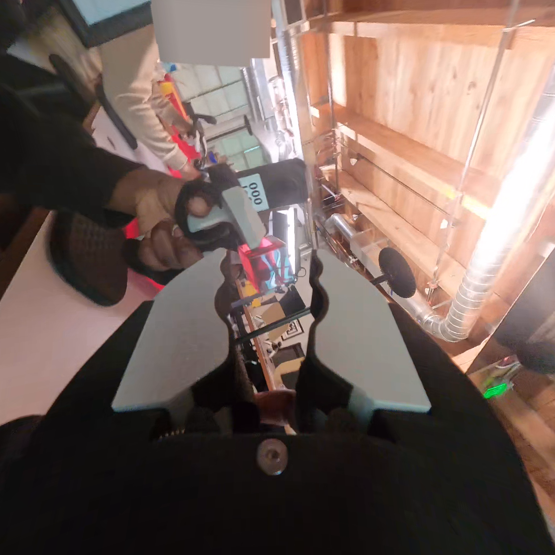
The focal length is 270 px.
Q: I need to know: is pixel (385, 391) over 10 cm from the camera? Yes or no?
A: No.
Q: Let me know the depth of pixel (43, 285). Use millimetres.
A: 285 mm.
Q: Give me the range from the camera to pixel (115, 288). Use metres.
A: 0.39 m.
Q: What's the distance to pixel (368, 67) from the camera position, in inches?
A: 148 in.
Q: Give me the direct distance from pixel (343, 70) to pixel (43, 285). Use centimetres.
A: 540 cm.
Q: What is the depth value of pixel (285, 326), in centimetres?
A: 241 cm.
